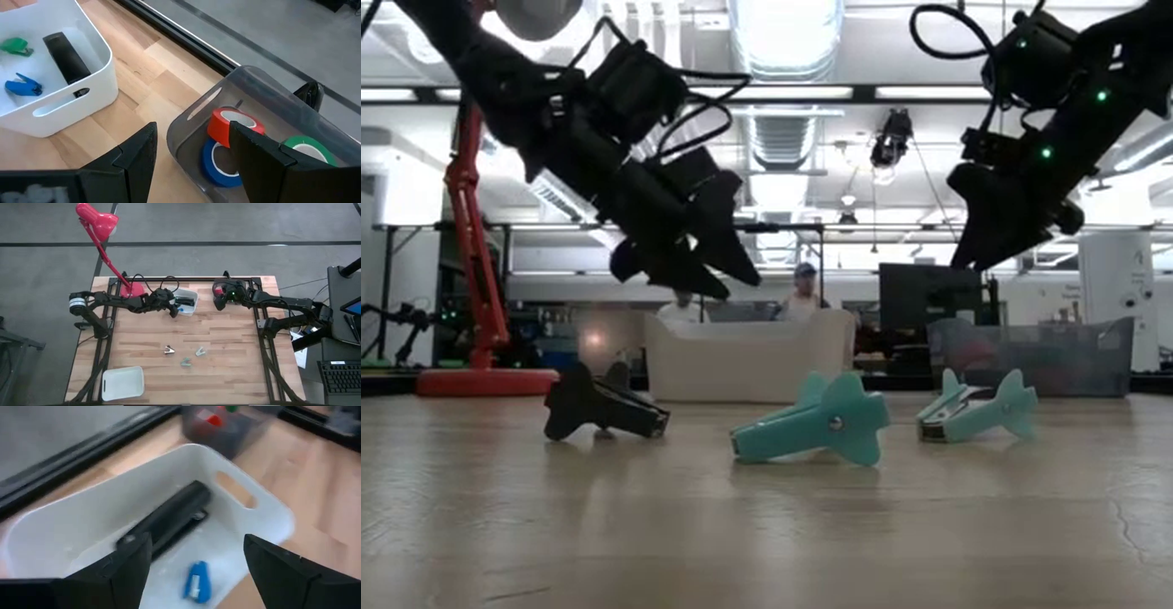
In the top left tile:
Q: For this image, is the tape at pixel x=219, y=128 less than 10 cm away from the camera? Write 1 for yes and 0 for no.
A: 0
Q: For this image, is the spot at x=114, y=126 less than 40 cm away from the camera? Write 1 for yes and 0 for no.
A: 1
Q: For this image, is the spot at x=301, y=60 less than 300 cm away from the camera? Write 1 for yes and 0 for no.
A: 1
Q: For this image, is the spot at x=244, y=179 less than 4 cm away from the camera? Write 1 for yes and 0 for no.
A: 0
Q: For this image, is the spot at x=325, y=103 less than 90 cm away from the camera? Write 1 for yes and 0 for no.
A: 0
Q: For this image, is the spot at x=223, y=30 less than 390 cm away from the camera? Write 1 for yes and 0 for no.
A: 1
